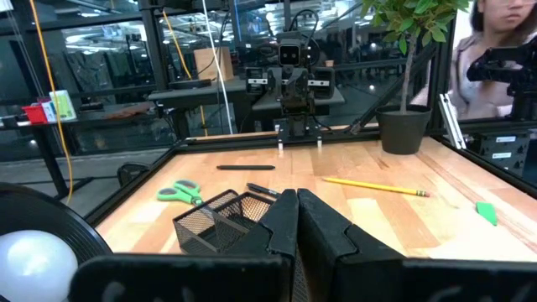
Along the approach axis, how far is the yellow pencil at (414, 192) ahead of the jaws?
~31.9 cm
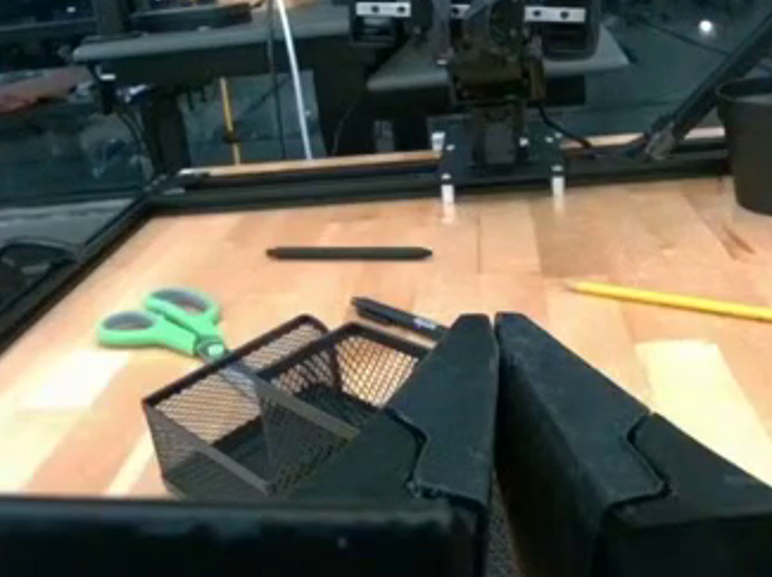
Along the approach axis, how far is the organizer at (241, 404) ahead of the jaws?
~24.3 cm
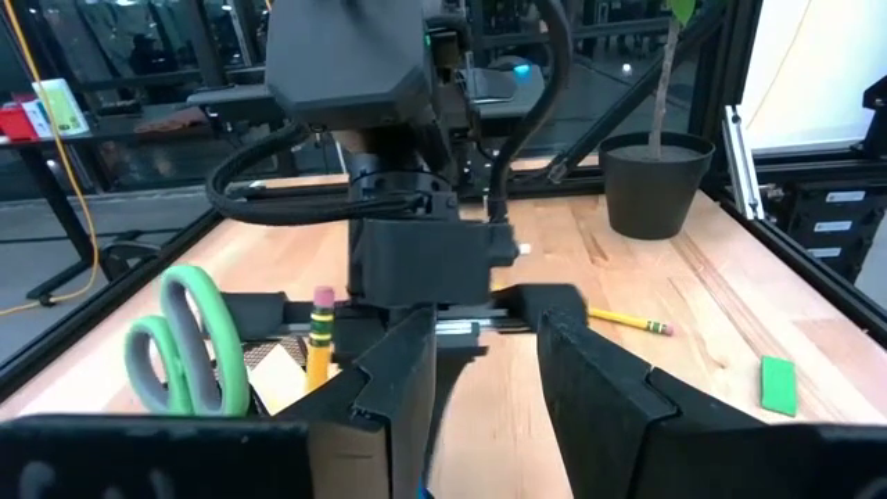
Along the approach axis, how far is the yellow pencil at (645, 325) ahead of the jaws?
~24.7 cm
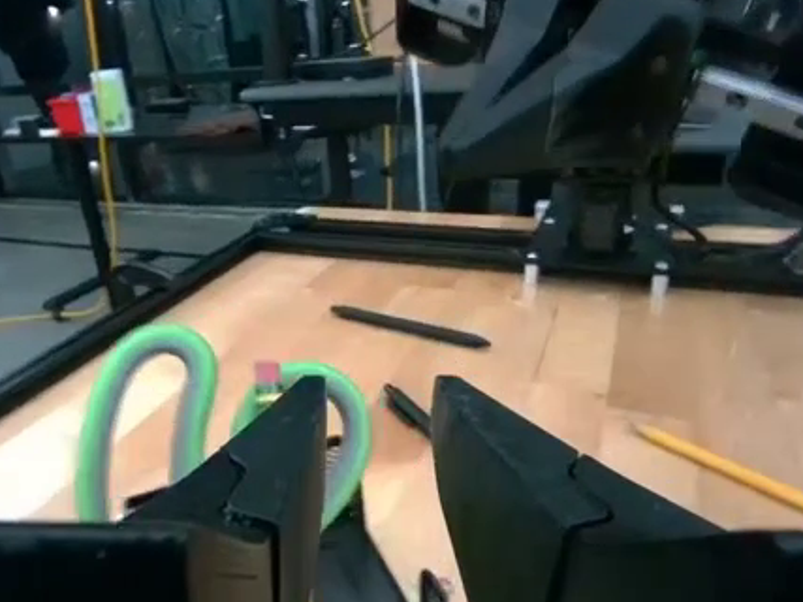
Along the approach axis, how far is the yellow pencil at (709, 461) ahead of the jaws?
~18.1 cm
